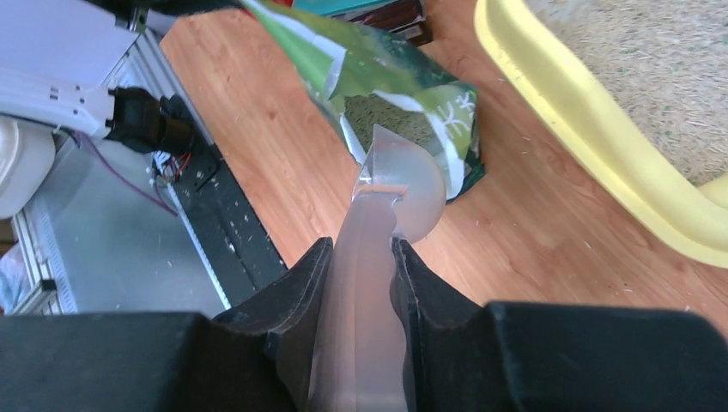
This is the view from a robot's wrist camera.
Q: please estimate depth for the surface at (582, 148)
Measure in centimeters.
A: 32.5 centimeters
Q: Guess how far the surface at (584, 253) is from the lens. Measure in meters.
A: 0.387 meters
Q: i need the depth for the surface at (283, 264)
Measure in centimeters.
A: 54.7 centimeters
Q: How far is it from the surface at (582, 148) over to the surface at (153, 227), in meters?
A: 0.684 meters
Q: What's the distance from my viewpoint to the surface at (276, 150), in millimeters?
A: 582 millimeters
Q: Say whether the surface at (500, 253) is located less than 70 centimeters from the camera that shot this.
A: Yep
